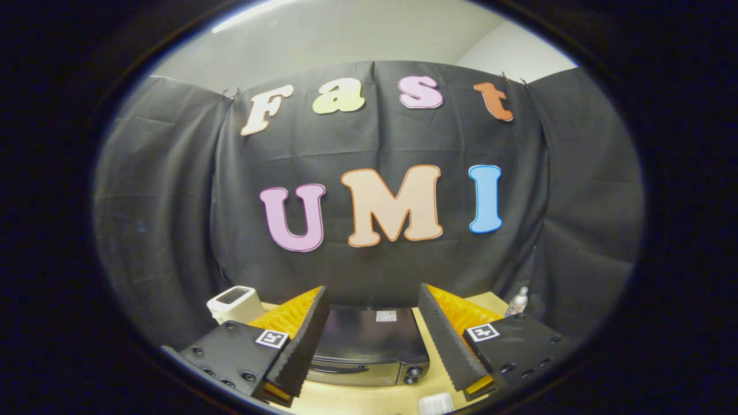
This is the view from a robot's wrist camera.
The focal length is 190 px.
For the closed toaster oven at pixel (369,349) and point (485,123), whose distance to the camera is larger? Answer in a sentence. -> For the closed toaster oven at pixel (369,349) versus point (485,123), the deeper object is point (485,123).
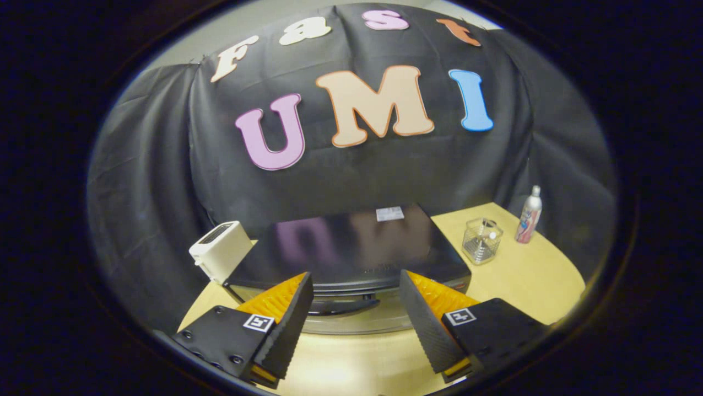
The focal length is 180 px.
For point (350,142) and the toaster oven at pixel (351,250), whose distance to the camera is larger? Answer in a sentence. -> For point (350,142) versus the toaster oven at pixel (351,250), the deeper object is point (350,142).
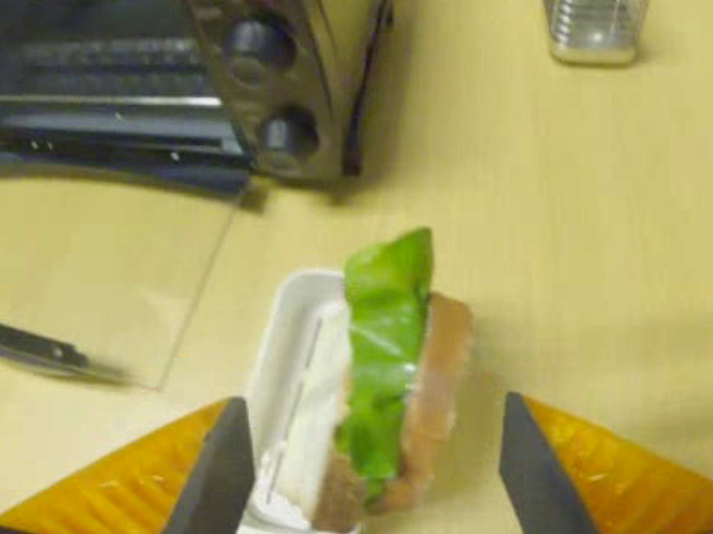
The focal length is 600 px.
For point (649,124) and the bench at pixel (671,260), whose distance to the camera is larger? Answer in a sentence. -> For point (649,124) versus the bench at pixel (671,260), the deeper object is point (649,124).
